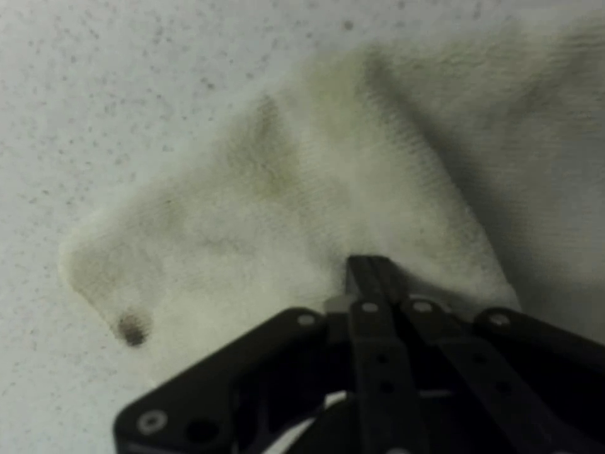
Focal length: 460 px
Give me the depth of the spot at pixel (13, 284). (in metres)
0.200m
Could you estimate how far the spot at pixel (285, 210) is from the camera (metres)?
0.165m
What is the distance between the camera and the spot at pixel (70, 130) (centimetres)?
16.7cm
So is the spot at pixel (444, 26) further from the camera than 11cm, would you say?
yes
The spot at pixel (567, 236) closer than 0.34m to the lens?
yes
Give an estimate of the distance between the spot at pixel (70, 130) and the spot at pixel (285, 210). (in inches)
3.3in
